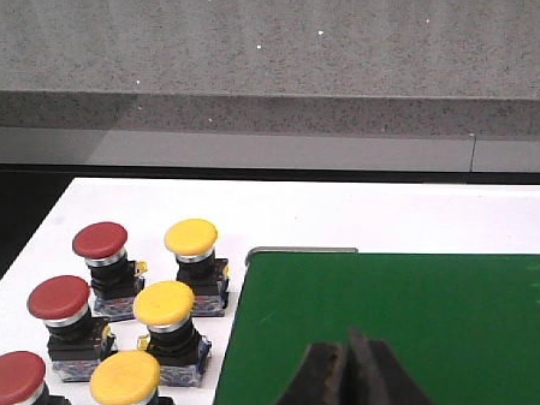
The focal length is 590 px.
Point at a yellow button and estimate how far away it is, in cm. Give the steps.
Pixel: (124, 379)
Edge pixels: (90, 379), (159, 379)
Apparent size = 159 - 90 = 69 px
True size ≈ 3.8 cm
Distance from the camera = focal length × true size / apparent size = 590 × 3.8 / 69 = 32.5 cm
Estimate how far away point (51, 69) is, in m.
0.601
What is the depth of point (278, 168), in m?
0.617
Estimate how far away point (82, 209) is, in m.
0.583
